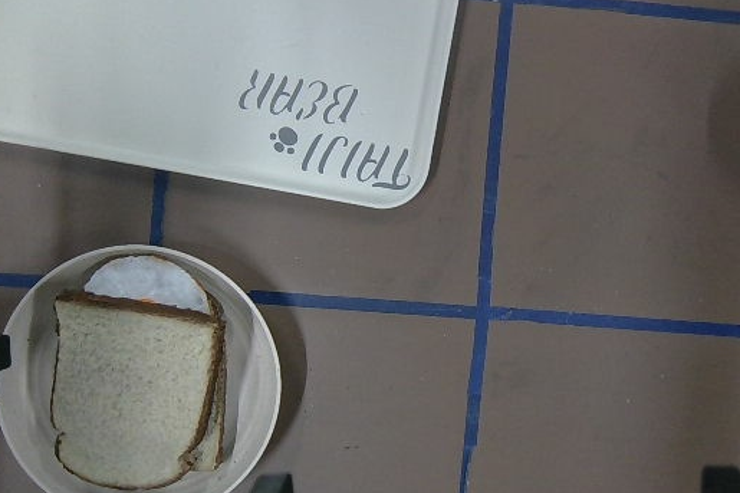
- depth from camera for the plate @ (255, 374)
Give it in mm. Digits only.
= 496
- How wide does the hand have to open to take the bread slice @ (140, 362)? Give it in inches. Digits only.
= 4.2
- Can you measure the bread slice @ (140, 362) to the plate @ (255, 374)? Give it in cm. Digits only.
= 8.0
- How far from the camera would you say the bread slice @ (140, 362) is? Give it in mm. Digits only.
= 454
